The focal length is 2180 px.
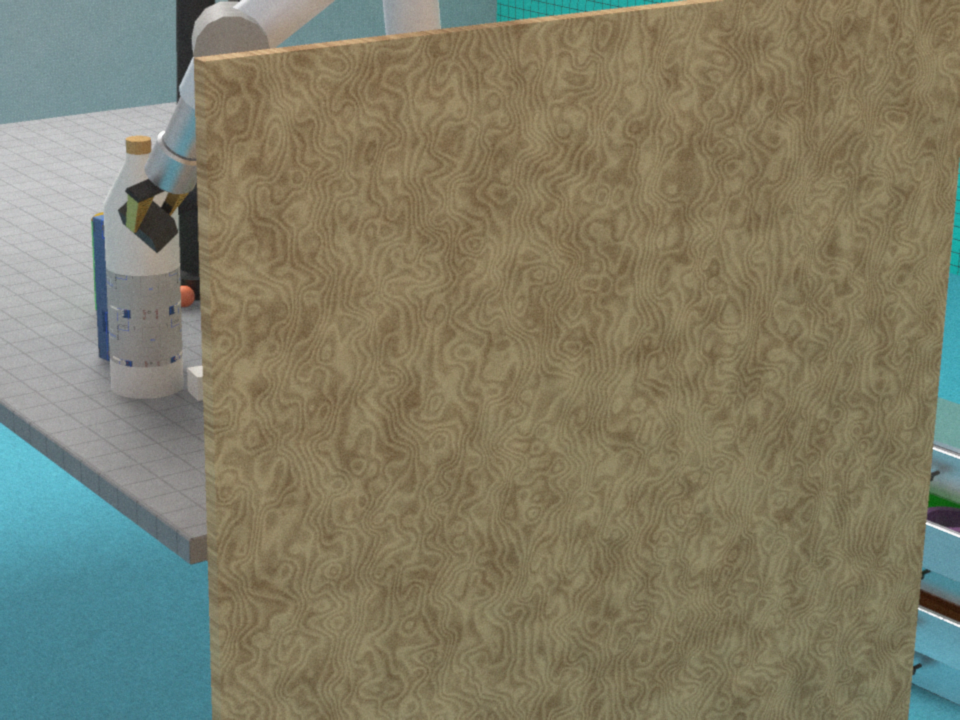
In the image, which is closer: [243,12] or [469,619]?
[243,12]

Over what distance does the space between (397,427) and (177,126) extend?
0.389 m

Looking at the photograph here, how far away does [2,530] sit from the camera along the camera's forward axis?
4.438 metres

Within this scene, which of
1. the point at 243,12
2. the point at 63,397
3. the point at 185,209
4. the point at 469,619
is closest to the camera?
the point at 243,12

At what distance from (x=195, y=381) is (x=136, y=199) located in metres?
0.391

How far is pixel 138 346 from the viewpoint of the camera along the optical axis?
8.573ft

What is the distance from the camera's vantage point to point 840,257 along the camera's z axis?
8.458 ft

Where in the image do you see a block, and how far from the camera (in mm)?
(154, 226), 2352 mm

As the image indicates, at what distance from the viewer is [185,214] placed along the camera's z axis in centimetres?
297.7

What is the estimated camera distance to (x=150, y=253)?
8.456 ft

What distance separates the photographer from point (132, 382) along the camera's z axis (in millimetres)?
2630

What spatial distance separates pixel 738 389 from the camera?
2.542 meters

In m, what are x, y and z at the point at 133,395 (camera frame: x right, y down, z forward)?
(-0.419, 0.043, 2.635)

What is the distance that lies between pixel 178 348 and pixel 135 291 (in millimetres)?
97

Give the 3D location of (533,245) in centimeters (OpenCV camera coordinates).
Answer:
(5.6, -12.1, 230.2)

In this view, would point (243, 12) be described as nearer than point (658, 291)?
Yes

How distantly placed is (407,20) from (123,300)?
535 mm

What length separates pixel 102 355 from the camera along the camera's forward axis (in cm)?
276.5
